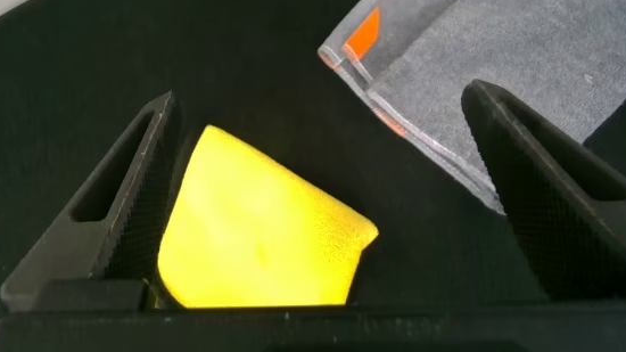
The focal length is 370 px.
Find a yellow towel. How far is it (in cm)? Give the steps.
Pixel: (266, 240)
Endpoints: (175, 205), (348, 287)
Apparent size = √((348 − 175)² + (287 − 205)²) = 191 px
True size ≈ 12.6 cm
Depth = focal length × true size / apparent size = 370 × 12.6 / 191 = 24.4 cm
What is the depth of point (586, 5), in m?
0.317
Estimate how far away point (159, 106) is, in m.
0.114
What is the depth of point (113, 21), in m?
0.329
